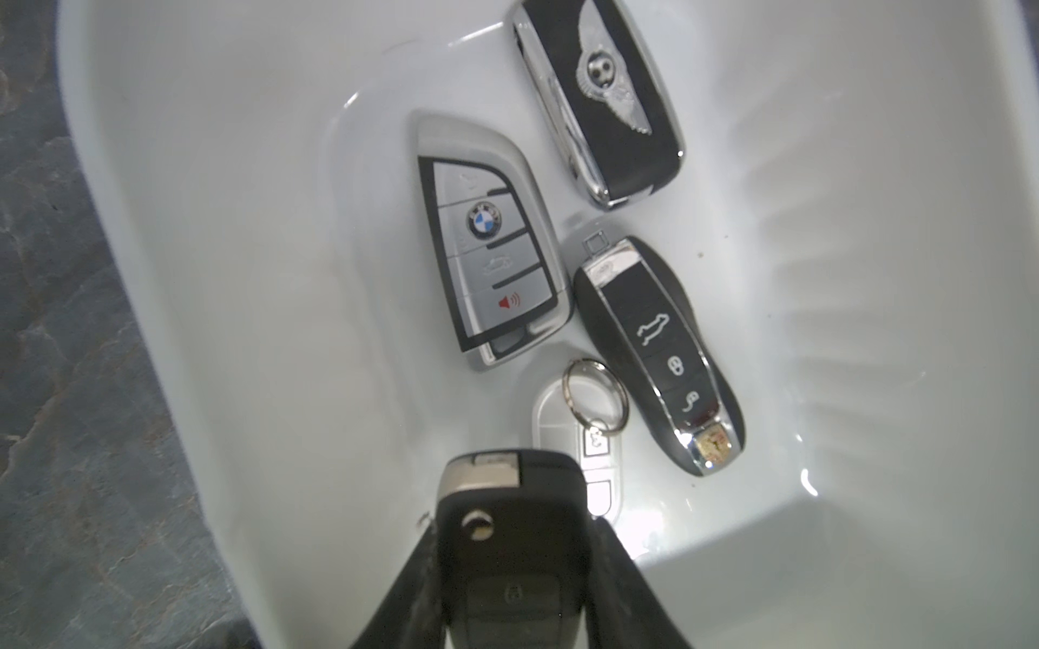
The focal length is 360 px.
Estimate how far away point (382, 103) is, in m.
0.121
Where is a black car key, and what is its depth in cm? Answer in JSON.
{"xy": [514, 548], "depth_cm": 7.3}
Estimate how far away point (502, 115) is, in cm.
12.2
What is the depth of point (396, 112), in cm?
12.1
